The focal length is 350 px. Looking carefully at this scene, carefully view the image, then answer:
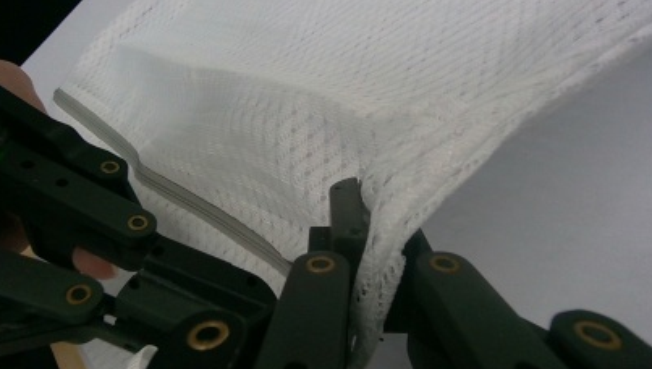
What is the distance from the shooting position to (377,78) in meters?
0.17

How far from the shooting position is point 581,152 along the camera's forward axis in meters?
0.12

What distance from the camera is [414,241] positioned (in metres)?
0.08

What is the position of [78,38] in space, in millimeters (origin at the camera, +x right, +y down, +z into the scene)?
(-247, -146, 354)

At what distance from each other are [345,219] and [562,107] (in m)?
0.09

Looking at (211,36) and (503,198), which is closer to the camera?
(503,198)

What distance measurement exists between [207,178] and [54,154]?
0.07 m

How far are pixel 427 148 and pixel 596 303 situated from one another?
0.07m

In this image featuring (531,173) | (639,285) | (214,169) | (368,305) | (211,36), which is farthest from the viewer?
(211,36)

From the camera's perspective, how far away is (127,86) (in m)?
0.25

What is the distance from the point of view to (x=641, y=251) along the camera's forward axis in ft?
0.35

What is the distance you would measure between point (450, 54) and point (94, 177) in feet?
0.48

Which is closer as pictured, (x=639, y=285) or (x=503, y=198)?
(x=639, y=285)

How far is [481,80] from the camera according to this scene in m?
0.14

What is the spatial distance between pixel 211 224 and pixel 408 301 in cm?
11.4

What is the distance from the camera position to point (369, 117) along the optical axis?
0.453 ft

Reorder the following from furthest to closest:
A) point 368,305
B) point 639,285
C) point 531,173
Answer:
point 531,173 > point 639,285 > point 368,305

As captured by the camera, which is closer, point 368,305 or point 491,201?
point 368,305

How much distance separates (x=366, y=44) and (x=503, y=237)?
11.8cm

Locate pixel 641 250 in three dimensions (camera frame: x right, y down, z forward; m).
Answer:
(0.097, 0.020, 0.106)

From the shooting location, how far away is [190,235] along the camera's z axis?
0.17 meters

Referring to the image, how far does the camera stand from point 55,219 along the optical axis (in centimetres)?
9.9

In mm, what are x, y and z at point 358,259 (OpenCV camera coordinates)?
(7, 17, 79)
